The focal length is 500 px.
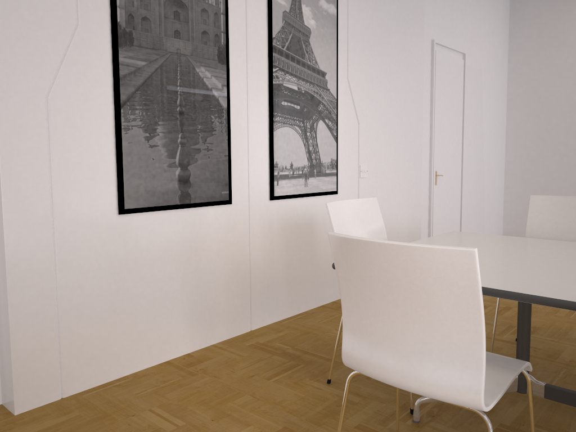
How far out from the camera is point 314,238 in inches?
152

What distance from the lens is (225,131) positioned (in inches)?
122

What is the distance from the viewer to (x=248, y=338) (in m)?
3.24

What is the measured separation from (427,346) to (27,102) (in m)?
1.98

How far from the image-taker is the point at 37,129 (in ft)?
7.51

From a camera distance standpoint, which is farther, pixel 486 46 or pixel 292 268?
pixel 486 46

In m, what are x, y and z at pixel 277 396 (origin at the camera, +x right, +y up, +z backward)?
(-0.05, -0.94, -2.44)

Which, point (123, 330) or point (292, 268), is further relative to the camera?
point (292, 268)

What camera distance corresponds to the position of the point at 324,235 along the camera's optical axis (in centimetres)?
394

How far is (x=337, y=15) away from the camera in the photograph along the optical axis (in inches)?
154

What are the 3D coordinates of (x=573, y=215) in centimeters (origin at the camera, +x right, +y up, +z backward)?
(167, -6, -292)

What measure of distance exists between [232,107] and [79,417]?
1.91m

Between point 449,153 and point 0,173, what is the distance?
16.1ft

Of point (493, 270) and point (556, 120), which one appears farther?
point (556, 120)

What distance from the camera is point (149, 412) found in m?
2.30

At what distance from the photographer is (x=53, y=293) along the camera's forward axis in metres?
2.38

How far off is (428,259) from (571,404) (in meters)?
1.28

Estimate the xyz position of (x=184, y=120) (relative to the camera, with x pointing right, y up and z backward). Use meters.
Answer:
(-0.59, 0.49, -2.87)

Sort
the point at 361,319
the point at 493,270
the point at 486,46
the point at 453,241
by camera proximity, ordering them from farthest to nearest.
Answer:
the point at 486,46 > the point at 453,241 > the point at 493,270 > the point at 361,319

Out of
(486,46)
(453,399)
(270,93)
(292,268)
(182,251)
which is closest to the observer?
(453,399)

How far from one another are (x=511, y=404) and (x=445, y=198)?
3.76 meters

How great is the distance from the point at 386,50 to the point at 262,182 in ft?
6.39

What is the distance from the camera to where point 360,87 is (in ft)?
13.8
